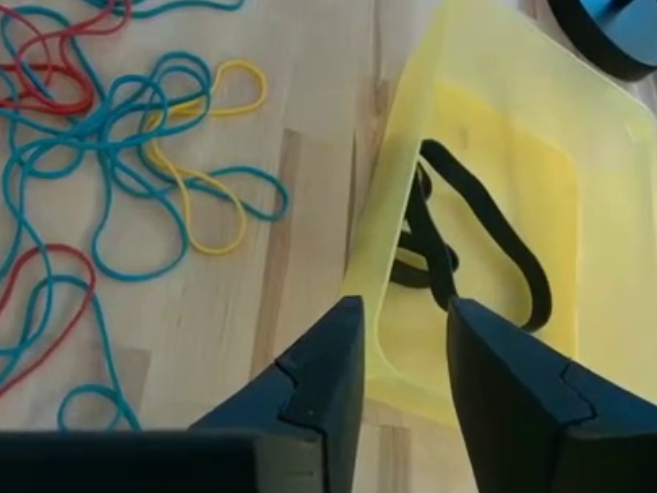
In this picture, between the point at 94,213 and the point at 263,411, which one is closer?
the point at 263,411

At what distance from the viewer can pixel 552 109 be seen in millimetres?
383

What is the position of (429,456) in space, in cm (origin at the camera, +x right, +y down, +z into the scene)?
(5.2, 10.7, 27.0)

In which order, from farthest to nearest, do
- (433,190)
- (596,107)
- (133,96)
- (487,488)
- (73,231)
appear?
(596,107) > (433,190) > (133,96) > (73,231) > (487,488)

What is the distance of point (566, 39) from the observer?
1.557 feet

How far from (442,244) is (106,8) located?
0.22m

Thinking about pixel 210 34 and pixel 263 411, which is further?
pixel 210 34

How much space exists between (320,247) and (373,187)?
0.168 ft

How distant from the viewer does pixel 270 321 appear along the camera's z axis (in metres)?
0.26

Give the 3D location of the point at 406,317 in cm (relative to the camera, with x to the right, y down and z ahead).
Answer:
(4.4, 3.9, 29.2)

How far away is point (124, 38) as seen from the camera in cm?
28.1

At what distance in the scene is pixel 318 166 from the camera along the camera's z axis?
0.998ft

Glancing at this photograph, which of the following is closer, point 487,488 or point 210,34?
point 487,488

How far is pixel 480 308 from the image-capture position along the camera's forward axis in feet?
0.32

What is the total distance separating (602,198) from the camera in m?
0.38

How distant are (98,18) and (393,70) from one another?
18.3 cm

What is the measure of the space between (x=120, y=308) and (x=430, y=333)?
0.526 ft

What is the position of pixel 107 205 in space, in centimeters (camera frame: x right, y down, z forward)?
(-10.0, -1.9, 24.7)

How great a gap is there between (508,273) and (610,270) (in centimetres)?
7.4

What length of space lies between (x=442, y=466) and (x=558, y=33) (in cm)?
40.4

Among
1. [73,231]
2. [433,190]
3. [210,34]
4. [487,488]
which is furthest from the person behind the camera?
[433,190]

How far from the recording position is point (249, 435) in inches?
1.41

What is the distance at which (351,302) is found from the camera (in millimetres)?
101
